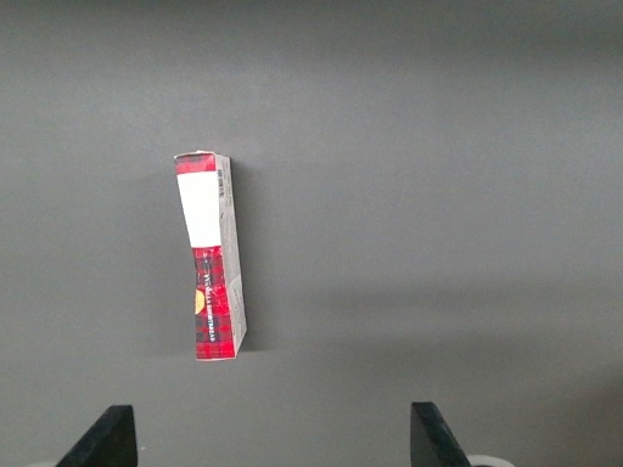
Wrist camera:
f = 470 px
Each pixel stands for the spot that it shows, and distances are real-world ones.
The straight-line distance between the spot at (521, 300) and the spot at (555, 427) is 17.7 centimetres.
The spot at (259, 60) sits 51.6 centimetres from the camera.
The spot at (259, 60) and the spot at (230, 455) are 47.4 centimetres apart.
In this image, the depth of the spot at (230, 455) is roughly 58.0 centimetres.
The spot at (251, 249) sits 54.6 centimetres from the camera.
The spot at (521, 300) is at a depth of 55.7 centimetres.
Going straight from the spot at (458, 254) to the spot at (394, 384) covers 17.6 centimetres.
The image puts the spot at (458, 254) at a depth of 54.9 centimetres.
